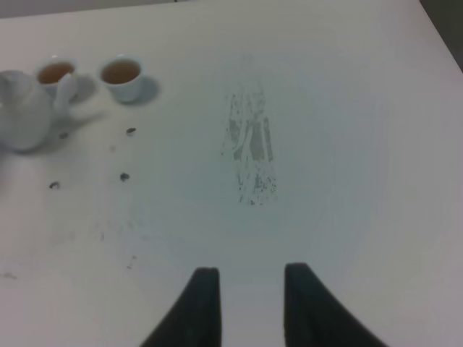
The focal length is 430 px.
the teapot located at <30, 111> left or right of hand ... left
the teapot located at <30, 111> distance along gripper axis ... 370 millimeters
